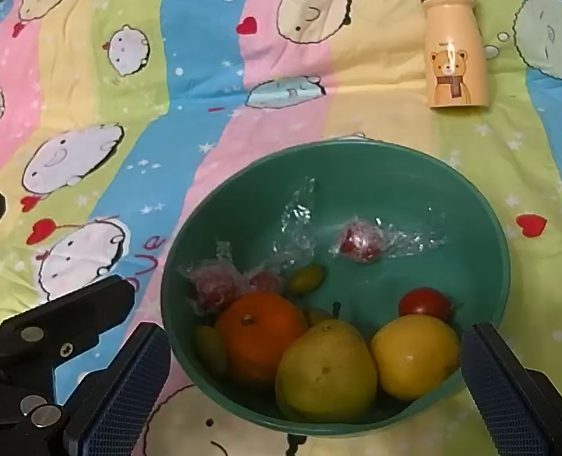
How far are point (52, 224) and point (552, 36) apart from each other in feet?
2.092

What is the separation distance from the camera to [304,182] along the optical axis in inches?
12.87

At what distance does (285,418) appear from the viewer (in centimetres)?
21.5

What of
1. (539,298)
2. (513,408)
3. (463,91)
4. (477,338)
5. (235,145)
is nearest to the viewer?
(513,408)

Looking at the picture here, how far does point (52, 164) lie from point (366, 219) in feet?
1.473

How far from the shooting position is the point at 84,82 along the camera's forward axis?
1.969 ft

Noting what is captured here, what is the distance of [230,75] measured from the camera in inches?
21.76

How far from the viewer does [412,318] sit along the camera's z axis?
23.5 centimetres

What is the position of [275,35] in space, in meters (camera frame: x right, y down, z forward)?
(-0.010, -0.235, 0.491)

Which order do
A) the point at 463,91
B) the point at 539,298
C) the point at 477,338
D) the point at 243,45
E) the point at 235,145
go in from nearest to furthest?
1. the point at 477,338
2. the point at 539,298
3. the point at 463,91
4. the point at 235,145
5. the point at 243,45

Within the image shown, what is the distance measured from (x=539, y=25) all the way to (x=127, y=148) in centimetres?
53.8

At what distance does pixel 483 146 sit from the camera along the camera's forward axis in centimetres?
39.2

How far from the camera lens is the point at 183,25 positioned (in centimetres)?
52.6

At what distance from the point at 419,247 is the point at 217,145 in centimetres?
26.7

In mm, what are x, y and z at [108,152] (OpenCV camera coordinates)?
(-225, -96, 524)

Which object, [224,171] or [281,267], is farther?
[224,171]

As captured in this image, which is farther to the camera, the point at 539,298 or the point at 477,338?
the point at 539,298

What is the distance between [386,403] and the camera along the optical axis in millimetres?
219

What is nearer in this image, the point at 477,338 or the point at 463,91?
the point at 477,338

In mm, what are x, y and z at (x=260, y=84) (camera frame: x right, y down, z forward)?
(-29, -188, 547)

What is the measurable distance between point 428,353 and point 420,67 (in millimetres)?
383

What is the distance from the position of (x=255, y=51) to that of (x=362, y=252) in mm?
330

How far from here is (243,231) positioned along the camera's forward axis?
326mm
